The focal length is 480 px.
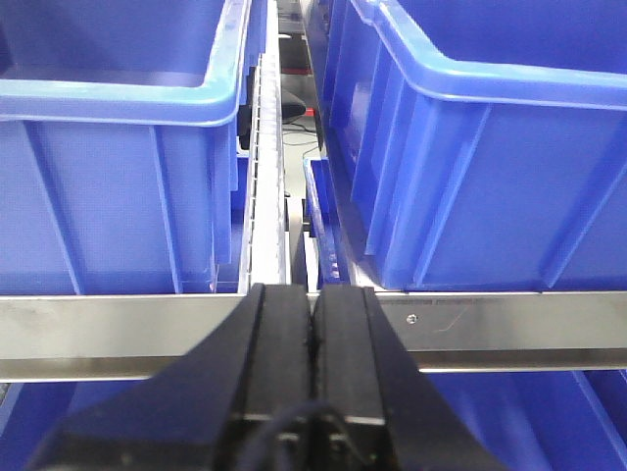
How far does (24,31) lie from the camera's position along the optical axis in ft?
1.986

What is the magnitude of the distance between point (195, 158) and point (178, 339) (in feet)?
0.487

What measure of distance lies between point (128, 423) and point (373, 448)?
0.111ft

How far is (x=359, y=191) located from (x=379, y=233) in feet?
0.232

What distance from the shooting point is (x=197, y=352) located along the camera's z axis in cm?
8.3

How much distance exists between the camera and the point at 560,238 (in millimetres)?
325

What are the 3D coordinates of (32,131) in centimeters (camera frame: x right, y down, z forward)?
(-13.9, -4.2, 25.1)

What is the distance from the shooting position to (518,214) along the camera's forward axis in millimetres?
309

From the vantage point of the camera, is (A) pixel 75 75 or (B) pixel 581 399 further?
(B) pixel 581 399

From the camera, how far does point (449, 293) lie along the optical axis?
0.352 metres

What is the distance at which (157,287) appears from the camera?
339 mm

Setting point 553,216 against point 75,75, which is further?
point 75,75

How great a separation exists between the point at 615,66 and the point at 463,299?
44.4 cm

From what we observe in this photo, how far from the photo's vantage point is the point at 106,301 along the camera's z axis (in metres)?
0.333

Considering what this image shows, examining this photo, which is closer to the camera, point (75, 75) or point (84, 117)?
point (84, 117)

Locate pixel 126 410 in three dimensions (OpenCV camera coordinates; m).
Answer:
(-0.023, 0.026, 0.064)

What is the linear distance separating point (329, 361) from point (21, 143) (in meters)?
0.237

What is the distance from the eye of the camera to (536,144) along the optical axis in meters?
0.273

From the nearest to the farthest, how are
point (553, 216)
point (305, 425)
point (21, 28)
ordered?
point (305, 425)
point (553, 216)
point (21, 28)

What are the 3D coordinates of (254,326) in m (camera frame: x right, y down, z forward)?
(-0.009, 0.022, 0.094)

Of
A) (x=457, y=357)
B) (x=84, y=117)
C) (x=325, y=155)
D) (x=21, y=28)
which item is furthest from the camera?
(x=21, y=28)

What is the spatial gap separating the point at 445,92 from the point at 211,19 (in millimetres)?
462

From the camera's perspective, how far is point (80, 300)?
0.330m
